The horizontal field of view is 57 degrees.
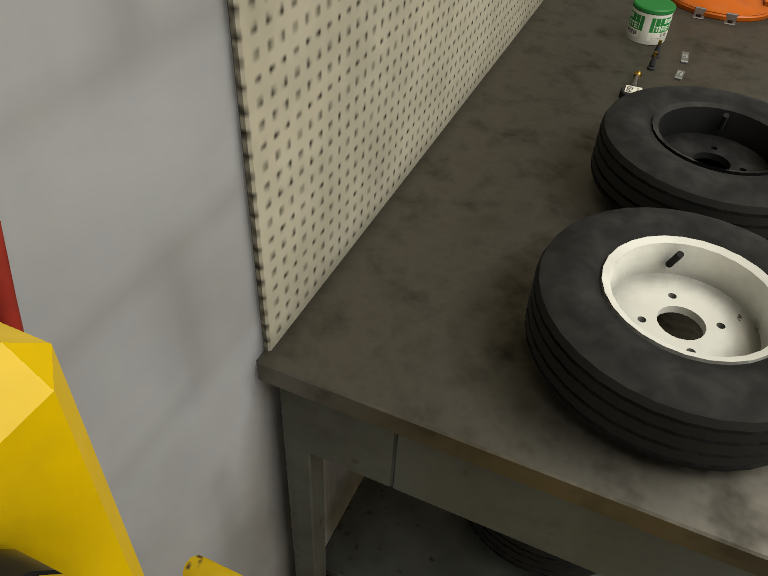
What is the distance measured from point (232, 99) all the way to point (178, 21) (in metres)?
0.118

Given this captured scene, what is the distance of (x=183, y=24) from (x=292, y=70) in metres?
0.186

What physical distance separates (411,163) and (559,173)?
0.276 metres

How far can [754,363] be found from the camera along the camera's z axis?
822 millimetres

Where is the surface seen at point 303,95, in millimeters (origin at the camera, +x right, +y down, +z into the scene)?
(-92, -220, 809)

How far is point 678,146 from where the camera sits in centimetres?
127.4

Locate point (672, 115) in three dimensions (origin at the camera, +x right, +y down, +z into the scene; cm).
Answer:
(51.9, -31.1, 127.7)

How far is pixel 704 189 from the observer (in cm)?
108.3

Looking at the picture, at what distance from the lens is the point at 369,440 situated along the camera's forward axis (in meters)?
0.979

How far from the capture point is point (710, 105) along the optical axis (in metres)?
1.285

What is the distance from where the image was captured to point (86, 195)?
1.812 ft

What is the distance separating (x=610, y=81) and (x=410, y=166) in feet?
2.008

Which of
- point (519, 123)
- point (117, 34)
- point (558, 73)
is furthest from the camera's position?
point (558, 73)

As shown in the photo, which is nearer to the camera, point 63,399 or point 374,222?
point 63,399

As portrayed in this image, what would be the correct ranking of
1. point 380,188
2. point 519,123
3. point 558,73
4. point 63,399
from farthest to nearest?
point 558,73 > point 519,123 > point 380,188 > point 63,399

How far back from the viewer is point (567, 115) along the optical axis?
1469mm

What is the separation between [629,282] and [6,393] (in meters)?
0.906

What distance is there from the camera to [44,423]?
0.727ft

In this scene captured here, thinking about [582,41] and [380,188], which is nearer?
[380,188]

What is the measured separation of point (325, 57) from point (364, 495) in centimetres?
100.5

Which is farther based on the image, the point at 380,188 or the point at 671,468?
the point at 380,188

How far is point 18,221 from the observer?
1.633ft

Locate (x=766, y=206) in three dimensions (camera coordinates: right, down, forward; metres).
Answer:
(0.575, -0.122, 1.066)
